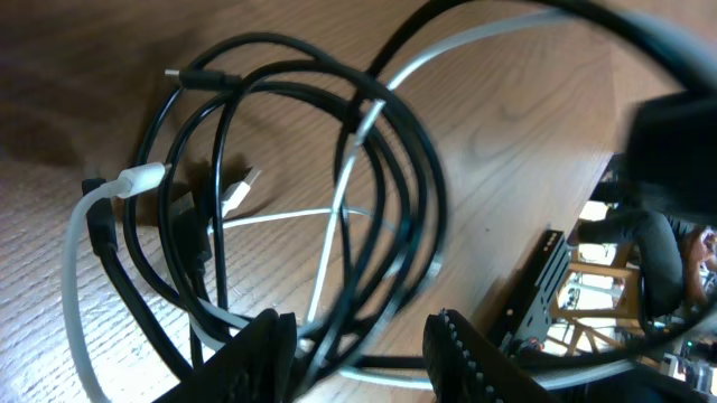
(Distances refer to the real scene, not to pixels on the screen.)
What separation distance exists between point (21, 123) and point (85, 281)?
2.63 inches

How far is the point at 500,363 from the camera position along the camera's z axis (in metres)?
0.07

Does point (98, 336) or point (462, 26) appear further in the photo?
point (462, 26)

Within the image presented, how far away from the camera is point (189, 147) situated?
177 millimetres

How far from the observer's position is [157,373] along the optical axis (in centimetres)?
17.5

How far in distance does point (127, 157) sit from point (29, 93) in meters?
0.04

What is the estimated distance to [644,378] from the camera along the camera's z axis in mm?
289

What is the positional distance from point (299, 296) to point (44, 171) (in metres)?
0.14

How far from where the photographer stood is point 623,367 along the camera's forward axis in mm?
304

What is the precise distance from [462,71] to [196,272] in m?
0.28

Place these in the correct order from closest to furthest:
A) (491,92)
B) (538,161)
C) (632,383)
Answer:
(632,383), (491,92), (538,161)

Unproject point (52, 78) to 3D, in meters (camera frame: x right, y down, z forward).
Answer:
(-0.121, -0.048, 0.141)

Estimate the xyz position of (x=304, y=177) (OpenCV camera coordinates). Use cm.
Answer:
(-3.5, -1.5, 22.4)

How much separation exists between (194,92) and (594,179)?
0.66m

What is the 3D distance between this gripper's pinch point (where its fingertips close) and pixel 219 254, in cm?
10.1

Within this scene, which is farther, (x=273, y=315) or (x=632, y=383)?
(x=632, y=383)

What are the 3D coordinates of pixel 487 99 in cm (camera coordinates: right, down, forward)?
(12.6, -10.3, 36.1)

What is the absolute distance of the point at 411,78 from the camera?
283 millimetres

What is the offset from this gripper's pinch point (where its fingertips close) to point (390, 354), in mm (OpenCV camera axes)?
(25, 88, 195)

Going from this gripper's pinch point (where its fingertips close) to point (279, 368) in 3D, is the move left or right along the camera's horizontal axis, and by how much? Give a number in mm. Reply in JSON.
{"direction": "left", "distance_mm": 19}

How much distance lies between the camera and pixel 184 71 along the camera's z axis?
0.16m

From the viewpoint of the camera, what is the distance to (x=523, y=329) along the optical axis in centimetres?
39.5

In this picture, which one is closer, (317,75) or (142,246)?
(142,246)

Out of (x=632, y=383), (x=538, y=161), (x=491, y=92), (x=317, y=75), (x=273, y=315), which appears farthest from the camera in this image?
(x=538, y=161)

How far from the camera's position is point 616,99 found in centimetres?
66.9

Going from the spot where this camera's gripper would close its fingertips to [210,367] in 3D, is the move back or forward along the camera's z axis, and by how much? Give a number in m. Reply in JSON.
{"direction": "back", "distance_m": 0.032}

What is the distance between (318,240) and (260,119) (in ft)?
0.27
